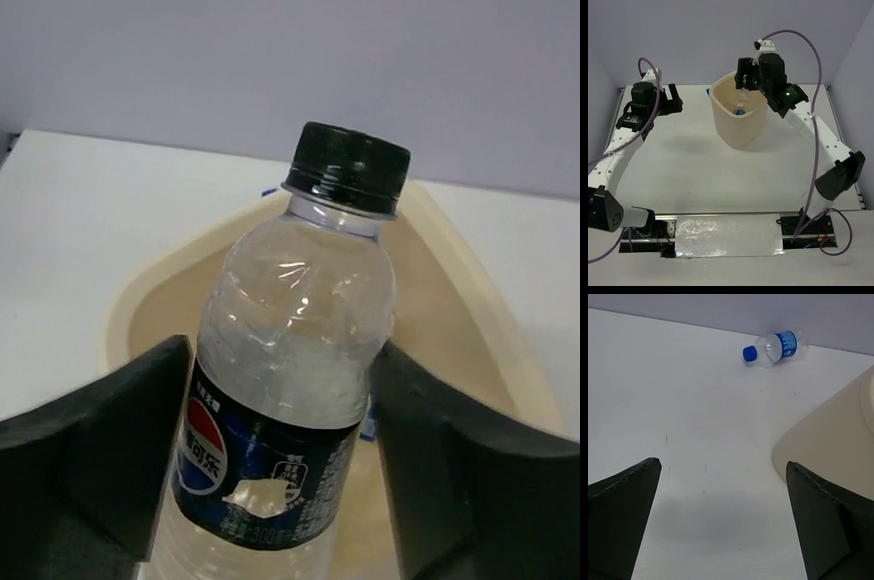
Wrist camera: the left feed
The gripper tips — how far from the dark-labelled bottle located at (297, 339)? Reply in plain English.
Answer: Measured at the fingertips, my distance to the dark-labelled bottle located at (297, 339) is 29 mm.
